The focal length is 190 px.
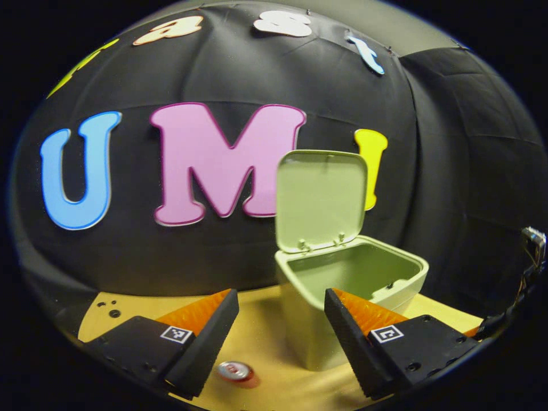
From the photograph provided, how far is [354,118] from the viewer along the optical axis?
1.503 ft

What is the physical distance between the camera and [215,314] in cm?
9.7

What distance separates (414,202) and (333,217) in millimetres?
597

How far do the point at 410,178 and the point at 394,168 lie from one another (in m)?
0.150

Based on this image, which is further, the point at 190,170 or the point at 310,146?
the point at 310,146

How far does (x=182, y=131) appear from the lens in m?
0.328

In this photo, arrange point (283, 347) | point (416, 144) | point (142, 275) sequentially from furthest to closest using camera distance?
point (416, 144) → point (142, 275) → point (283, 347)

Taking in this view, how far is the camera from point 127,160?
11.72 inches

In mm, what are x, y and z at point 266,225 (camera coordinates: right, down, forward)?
(-18, 57, 451)

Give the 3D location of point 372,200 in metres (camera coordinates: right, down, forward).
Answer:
(0.335, -0.021, 0.558)

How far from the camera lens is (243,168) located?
39.7 cm

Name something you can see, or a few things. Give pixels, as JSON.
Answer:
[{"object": "bin", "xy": [351, 285]}, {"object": "can", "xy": [235, 372]}]

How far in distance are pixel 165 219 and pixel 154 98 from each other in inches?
12.86

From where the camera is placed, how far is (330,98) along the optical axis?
420mm

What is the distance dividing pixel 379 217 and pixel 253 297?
544 mm

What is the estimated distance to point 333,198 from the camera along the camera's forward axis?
0.317m

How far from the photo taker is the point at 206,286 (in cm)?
46.7

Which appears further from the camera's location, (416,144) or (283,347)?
(416,144)
